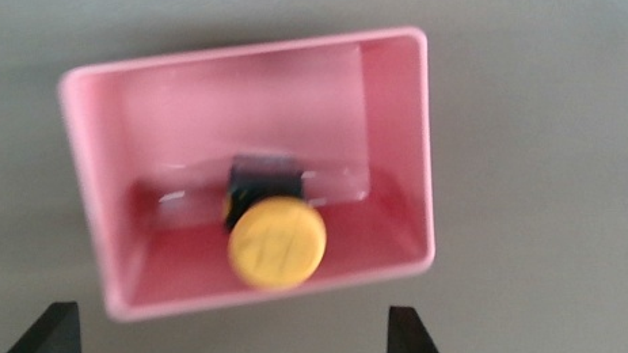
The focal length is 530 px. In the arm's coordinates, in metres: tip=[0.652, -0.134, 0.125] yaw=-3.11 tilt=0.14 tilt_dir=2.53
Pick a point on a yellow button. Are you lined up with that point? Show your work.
Yellow button: at (277, 242)
Spot straight below the gripper: (231, 248)
Offset right in the image ≈ 0.018 m
Offset up in the image ≈ 0.003 m
Image right, in the arm's axes = (cos(yaw), sin(yaw)) = (cos(-3.11), sin(-3.11)) = (-1.000, -0.032)
Image up, in the arm's axes = (-sin(yaw), cos(yaw)) = (0.032, -1.000)
Move = offset right × image right + offset up × image up = 0.018 × (-1.000, -0.032) + 0.003 × (0.032, -1.000) = (-0.018, -0.004) m
Target = tip + move = (0.652, -0.134) + (-0.018, -0.004) = (0.634, -0.138) m
Distance to move = √((-0.018)² + (-0.004)²) = 0.018 m
Lined up (within 0.02 m)? 0.018 < 0.02, so yes
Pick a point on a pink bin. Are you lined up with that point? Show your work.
Pink bin: at (159, 125)
Spot straight below the gripper: (231, 248)
Offset right in the image ≈ -0.034 m
Offset up in the image ≈ 0.038 m
Image right, in the arm's axes = (cos(yaw), sin(yaw)) = (cos(-3.11), sin(-3.11)) = (-1.000, -0.032)
Image up, in the arm's axes = (-sin(yaw), cos(yaw)) = (0.032, -1.000)
Move = offset right × image right + offset up × image up = -0.034 × (-1.000, -0.032) + 0.038 × (0.032, -1.000) = (0.035, -0.037) m
Target = tip + move = (0.652, -0.134) + (0.035, -0.037) = (0.687, -0.171) m
Distance to move = √(0.035² + (-0.037)²) = 0.051 m
Lined up (within 0.02 m)? 0.051 ≥ 0.02, so no
